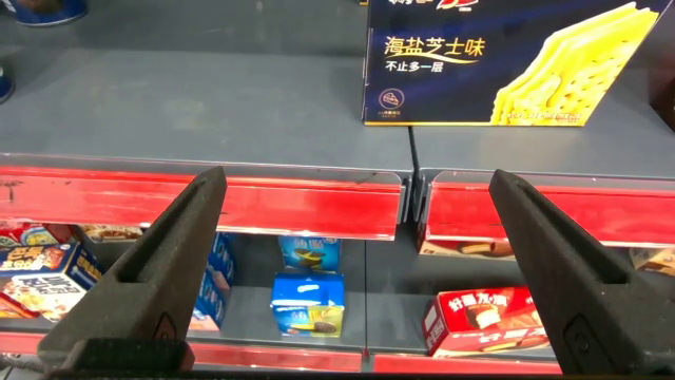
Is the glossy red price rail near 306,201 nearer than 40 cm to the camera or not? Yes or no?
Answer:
Yes.
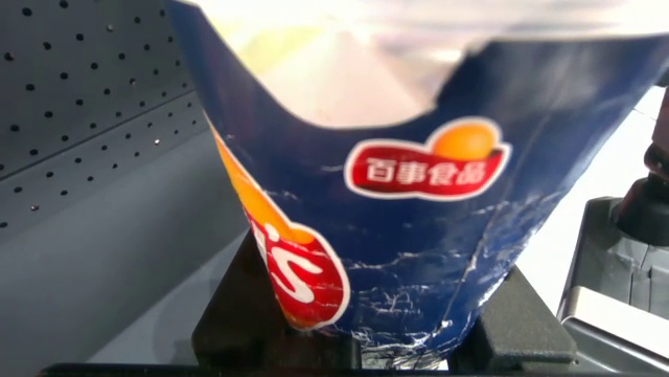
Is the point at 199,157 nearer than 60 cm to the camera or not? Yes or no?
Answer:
Yes.
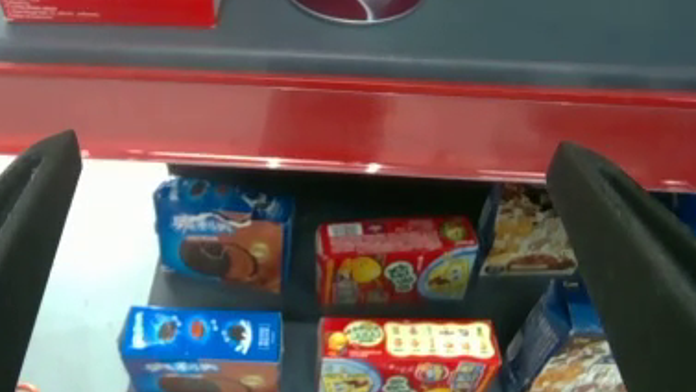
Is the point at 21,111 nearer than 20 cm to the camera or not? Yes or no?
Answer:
No.
